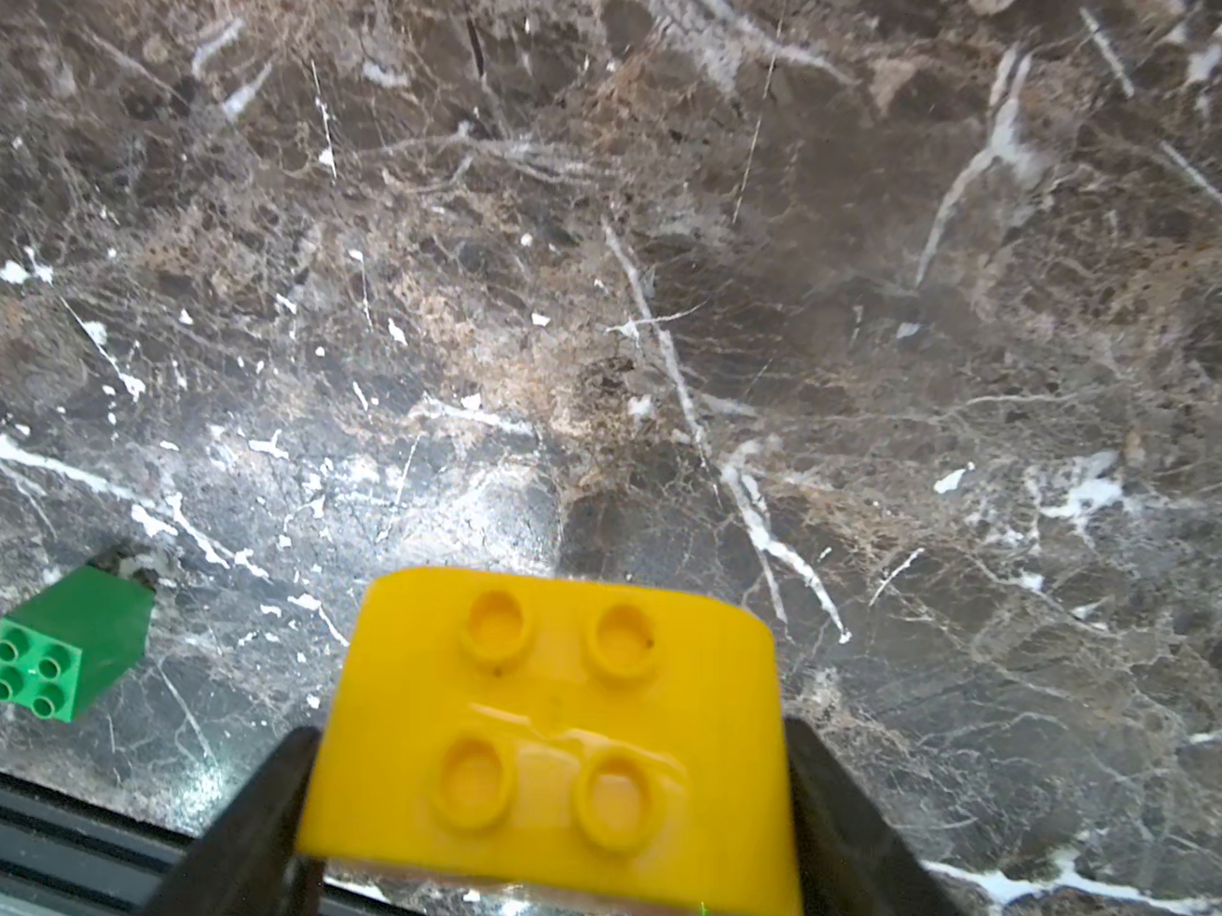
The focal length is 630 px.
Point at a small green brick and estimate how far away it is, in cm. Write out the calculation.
Pixel: (74, 634)
Endpoints: (31, 598), (109, 685)
Apparent size = sqrt((109 - 31)**2 + (685 - 598)**2) = 117 px
Physical size ~ 4.2 cm
Depth = focal length * physical size / apparent size = 630 * 4.2 / 117 = 22.6 cm
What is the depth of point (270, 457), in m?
0.243
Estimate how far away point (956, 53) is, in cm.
19.5
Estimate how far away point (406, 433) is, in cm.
23.6
